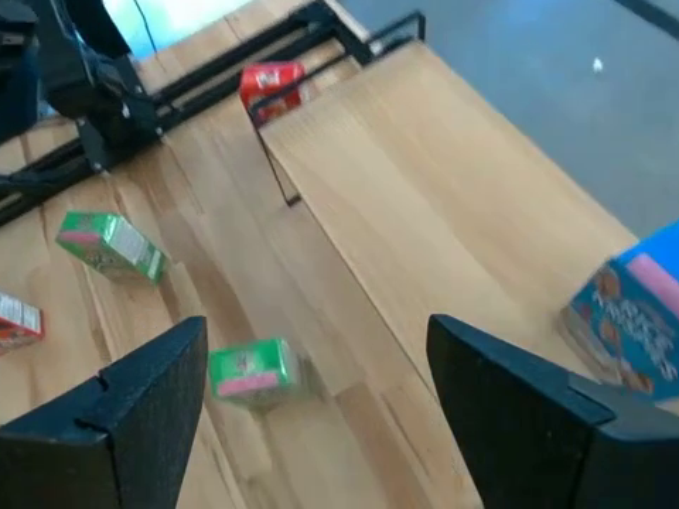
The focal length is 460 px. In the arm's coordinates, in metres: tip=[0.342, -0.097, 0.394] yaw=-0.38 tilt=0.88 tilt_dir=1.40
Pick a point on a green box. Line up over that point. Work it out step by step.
Green box: pixel (98, 235)
Spot straight below the gripper: (389, 459)
Error right in the image ~ -0.282 m
Error up in the image ~ 0.221 m
Image right, in the arm's axes = (cos(yaw), sin(yaw)) = (cos(-0.38), sin(-0.38)) = (0.929, -0.371)
Image up, in the arm's axes = (-sin(yaw), cos(yaw)) = (0.371, 0.929)
Move = error right * image right + error up * image up = -0.282 * (0.929, -0.371) + 0.221 * (0.371, 0.929) = (-0.180, 0.310) m
New position = tip + move = (0.342, -0.097) + (-0.180, 0.310) = (0.162, 0.213) m
Length of the move = sqrt((-0.180)**2 + 0.310**2) = 0.358 m
Already lined up (within 0.02 m)? 0.358 >= 0.02, so no
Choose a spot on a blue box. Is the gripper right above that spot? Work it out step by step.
Blue box: pixel (642, 317)
Spot straight below the gripper: (389, 459)
Error right in the image ~ 0.141 m
Error up in the image ~ 0.047 m
Image right, in the arm's axes = (cos(yaw), sin(yaw)) = (cos(-0.38), sin(-0.38)) = (0.929, -0.371)
Image up, in the arm's axes = (-sin(yaw), cos(yaw)) = (0.371, 0.929)
Move = error right * image right + error up * image up = 0.141 * (0.929, -0.371) + 0.047 * (0.371, 0.929) = (0.148, -0.009) m
New position = tip + move = (0.342, -0.097) + (0.148, -0.009) = (0.490, -0.106) m
Length of the move = sqrt(0.148**2 + (-0.009)**2) = 0.148 m
Lined up (within 0.02 m)? 0.148 >= 0.02, so no
